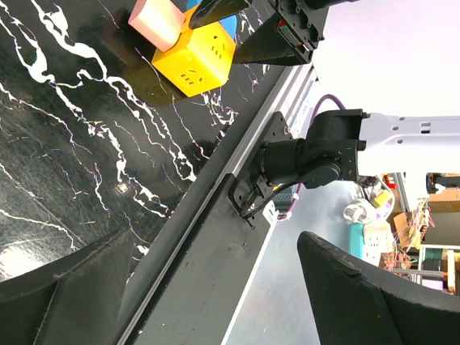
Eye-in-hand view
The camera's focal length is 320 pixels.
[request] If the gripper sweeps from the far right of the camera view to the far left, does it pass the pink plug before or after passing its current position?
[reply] after
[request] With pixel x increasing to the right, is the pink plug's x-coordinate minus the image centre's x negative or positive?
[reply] negative
